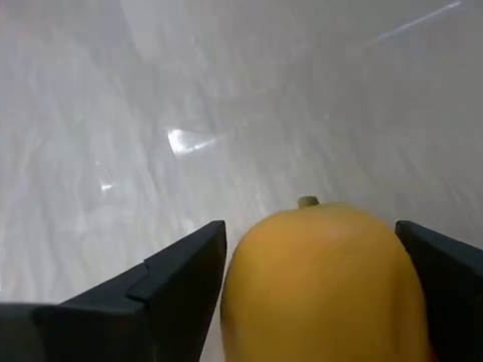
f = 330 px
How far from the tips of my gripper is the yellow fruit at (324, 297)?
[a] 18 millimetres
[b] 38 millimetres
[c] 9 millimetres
b
